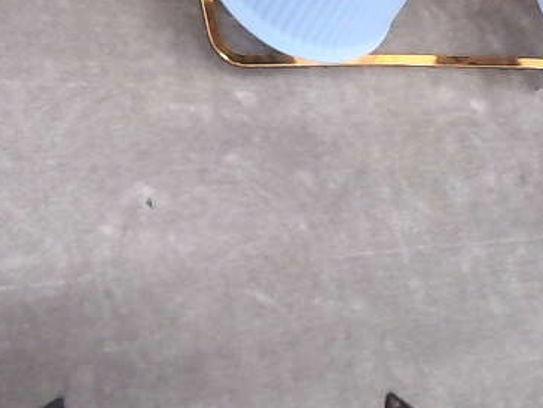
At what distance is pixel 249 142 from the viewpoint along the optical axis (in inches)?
11.66

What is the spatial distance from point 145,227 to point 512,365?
0.569 ft

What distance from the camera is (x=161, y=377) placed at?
24.1 centimetres

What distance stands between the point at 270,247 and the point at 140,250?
2.16 inches

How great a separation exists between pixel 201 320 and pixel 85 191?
6.7cm

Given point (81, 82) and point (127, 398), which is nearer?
point (127, 398)

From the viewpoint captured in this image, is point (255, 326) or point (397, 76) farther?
point (397, 76)

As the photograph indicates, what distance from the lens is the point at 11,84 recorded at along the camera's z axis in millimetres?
263

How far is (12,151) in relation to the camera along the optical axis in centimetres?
25.2

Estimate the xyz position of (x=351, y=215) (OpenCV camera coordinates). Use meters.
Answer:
(0.035, 0.005, 0.302)

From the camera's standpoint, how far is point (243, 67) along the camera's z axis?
310 mm

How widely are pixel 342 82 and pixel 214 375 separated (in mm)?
156

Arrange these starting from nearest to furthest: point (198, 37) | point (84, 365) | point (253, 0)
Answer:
point (84, 365)
point (253, 0)
point (198, 37)

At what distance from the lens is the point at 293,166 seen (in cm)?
30.0

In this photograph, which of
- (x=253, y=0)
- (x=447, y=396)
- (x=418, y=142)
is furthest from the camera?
(x=418, y=142)

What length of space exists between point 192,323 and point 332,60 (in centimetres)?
11.6

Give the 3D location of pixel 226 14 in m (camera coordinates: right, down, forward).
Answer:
(-0.021, -0.087, 0.317)

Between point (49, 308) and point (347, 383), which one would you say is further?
point (347, 383)

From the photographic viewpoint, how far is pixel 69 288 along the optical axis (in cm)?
24.0

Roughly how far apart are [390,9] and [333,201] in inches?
3.23

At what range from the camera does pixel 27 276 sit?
0.236m

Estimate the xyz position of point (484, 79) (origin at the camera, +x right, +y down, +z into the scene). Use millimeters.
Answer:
(110, -64, 368)

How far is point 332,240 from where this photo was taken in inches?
11.54
